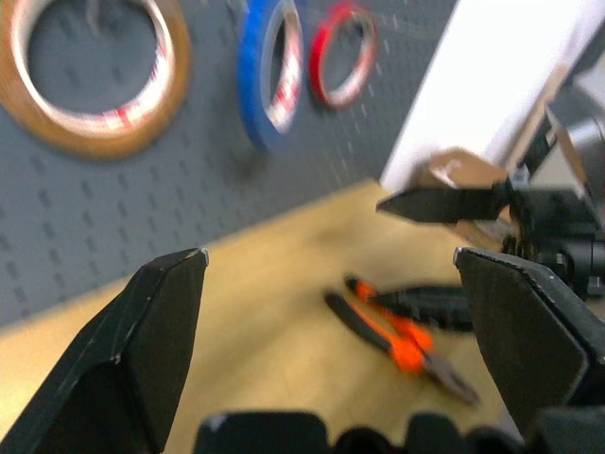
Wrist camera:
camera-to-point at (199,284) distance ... 0.104 meters
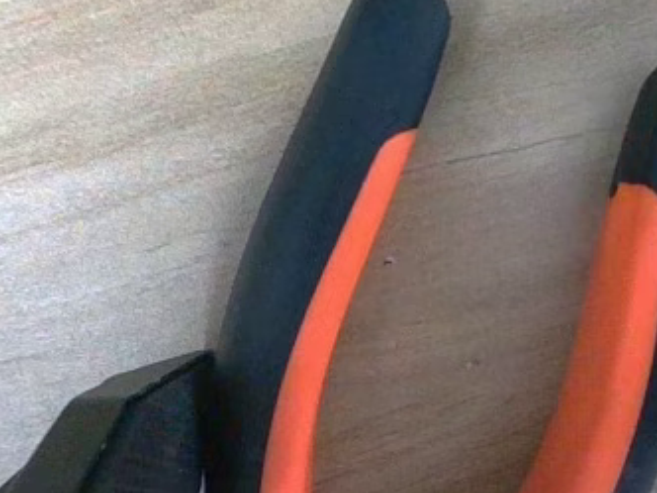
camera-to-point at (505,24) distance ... 0.104 meters
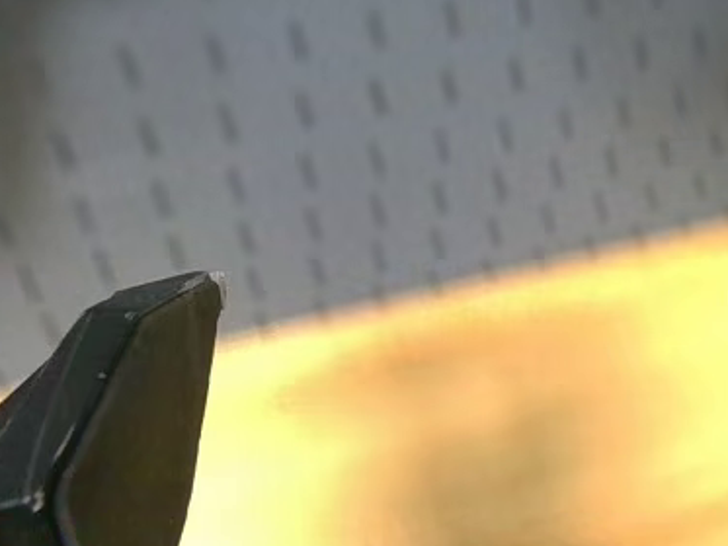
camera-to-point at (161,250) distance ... 0.278 meters
